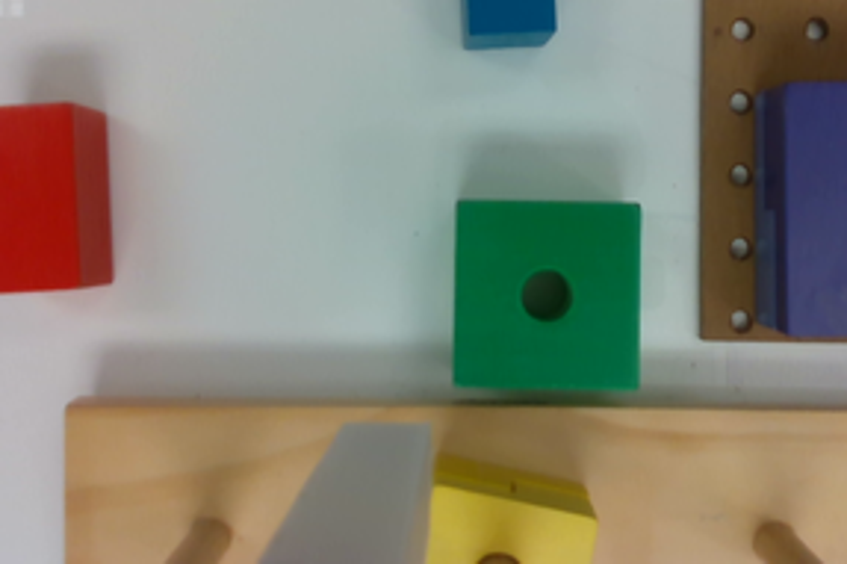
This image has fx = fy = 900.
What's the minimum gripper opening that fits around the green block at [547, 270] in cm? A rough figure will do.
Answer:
6 cm
